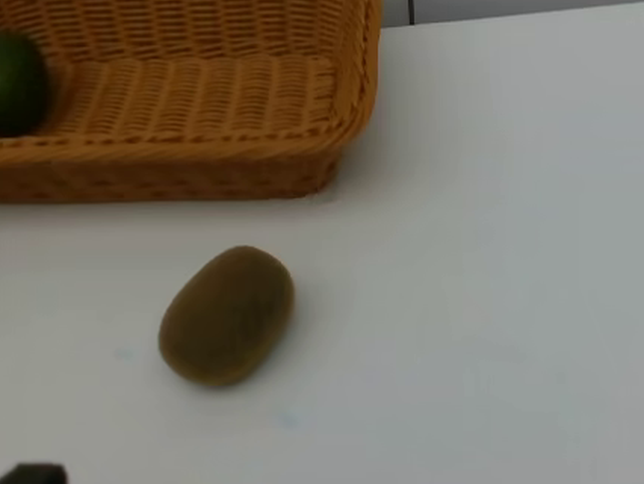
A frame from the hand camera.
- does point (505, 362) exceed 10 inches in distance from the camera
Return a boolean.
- True
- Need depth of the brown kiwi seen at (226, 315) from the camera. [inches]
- Approx. 18.0 inches.
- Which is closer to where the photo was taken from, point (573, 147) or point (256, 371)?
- Point (256, 371).
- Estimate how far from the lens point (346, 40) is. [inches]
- Approx. 23.9 inches.
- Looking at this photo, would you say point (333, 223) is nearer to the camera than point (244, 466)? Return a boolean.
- False
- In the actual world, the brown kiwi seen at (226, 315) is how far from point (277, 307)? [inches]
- Approx. 1.1 inches.
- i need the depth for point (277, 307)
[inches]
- Approx. 18.5 inches.
